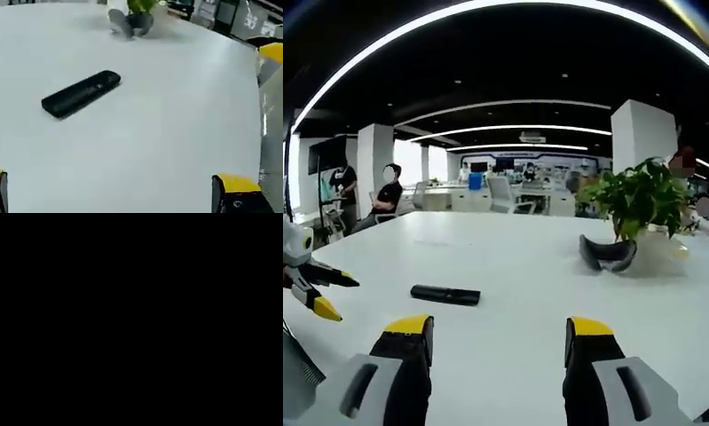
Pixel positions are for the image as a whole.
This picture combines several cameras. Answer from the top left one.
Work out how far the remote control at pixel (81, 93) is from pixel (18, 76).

Just about 11.7 cm.

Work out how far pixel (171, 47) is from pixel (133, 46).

Just about 15.8 cm.

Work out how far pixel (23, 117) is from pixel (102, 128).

Just about 10.0 cm.

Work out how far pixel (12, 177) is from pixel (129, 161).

Just about 12.1 cm.

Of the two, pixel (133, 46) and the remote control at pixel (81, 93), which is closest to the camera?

That would be the remote control at pixel (81, 93).

